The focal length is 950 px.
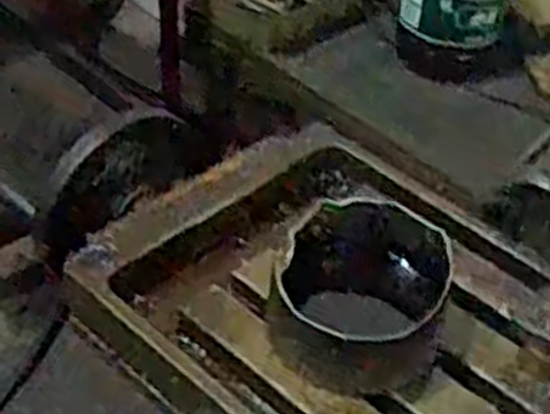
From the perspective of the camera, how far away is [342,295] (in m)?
0.581

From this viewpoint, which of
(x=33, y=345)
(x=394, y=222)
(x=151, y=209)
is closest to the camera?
(x=394, y=222)

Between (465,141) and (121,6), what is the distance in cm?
147.6

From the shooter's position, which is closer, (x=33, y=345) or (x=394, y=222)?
(x=394, y=222)

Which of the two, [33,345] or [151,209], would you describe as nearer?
[151,209]

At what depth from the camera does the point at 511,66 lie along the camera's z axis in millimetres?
1550

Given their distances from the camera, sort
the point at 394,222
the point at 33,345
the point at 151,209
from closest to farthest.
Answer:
1. the point at 394,222
2. the point at 151,209
3. the point at 33,345

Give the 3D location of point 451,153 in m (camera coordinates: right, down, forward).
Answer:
(0.280, -0.085, 1.496)

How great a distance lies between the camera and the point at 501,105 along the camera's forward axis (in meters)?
1.534

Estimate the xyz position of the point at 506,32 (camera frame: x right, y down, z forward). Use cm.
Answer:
(37.6, -28.3, 153.5)

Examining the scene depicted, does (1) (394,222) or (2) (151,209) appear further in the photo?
(2) (151,209)

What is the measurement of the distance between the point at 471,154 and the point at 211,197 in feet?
2.983

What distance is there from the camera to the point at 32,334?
165.1 cm

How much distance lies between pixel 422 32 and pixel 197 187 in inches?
35.00

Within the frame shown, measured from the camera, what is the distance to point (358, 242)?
58.3 cm

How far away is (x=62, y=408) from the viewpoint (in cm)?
159.7

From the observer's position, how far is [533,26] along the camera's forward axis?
154.4 cm

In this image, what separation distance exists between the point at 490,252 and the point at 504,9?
38.37 inches

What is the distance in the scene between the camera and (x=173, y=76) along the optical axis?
178.6 cm

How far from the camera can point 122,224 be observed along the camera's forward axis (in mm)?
653

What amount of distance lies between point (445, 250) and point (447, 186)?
762 mm

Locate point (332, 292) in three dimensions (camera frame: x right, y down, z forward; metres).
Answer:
(0.035, 0.052, 0.580)

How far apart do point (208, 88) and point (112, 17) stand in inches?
39.04
